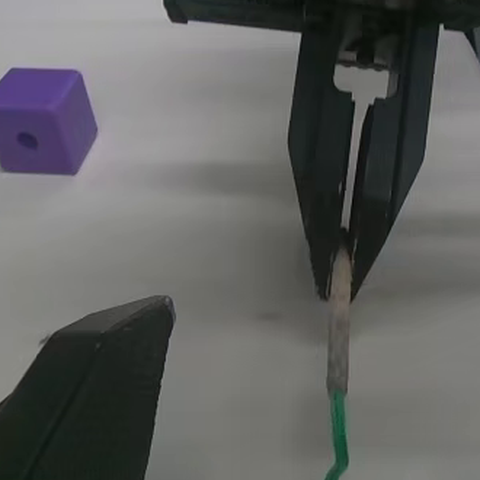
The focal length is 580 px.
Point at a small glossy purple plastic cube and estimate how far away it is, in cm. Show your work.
Pixel: (35, 114)
Edges: (37, 69), (37, 172)
Size in the image = 172 - 69 = 103 px
Actual size ≈ 3.8 cm
Distance = focal length * actual size / size in the image = 580 * 3.8 / 103 = 21.4 cm
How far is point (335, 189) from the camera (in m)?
0.142
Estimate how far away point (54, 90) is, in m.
0.205
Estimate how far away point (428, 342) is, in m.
0.162
